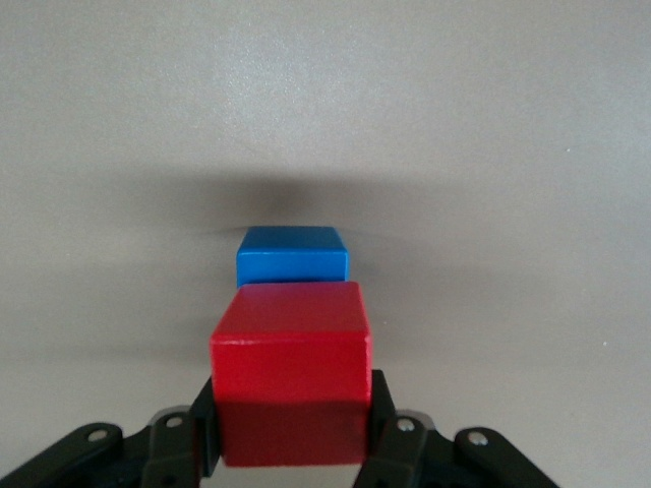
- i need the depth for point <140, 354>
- 9.0 inches
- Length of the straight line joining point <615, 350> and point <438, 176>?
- 6.8 inches
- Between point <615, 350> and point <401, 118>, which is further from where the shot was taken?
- point <615, 350>
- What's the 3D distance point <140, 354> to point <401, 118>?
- 7.8 inches
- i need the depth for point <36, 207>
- 8.0 inches
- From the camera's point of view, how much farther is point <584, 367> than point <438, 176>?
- 1.6 inches
